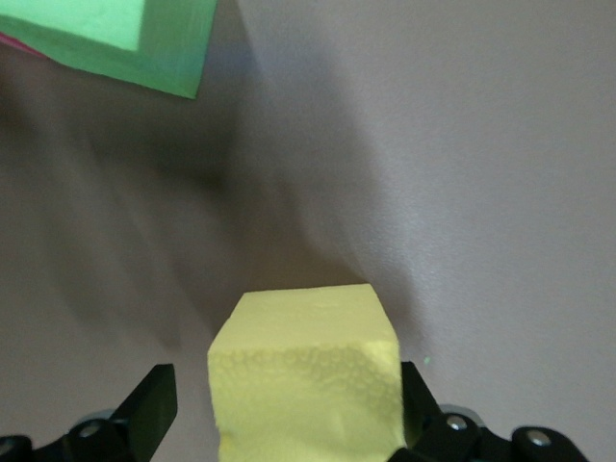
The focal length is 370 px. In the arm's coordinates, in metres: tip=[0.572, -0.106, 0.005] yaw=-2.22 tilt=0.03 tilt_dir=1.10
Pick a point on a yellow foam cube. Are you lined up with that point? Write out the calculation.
Yellow foam cube: pixel (304, 360)
Where the gripper would land: (285, 368)
Error right in the image ≈ 0.011 m
Error up in the image ≈ 0.030 m
Image right, in the arm's axes = (cos(yaw), sin(yaw)) = (cos(-2.22), sin(-2.22)) = (-0.605, -0.797)
Image up, in the arm's axes = (-sin(yaw), cos(yaw)) = (0.797, -0.605)
Move = error right · image right + error up · image up = 0.011 · (-0.605, -0.797) + 0.030 · (0.797, -0.605) = (0.017, -0.027) m
Goal = tip + move = (0.572, -0.106) + (0.017, -0.027) = (0.589, -0.133) m
Length of the move = √(0.017² + (-0.027)²) = 0.032 m
Lined up (within 0.02 m)? 0.032 ≥ 0.02, so no
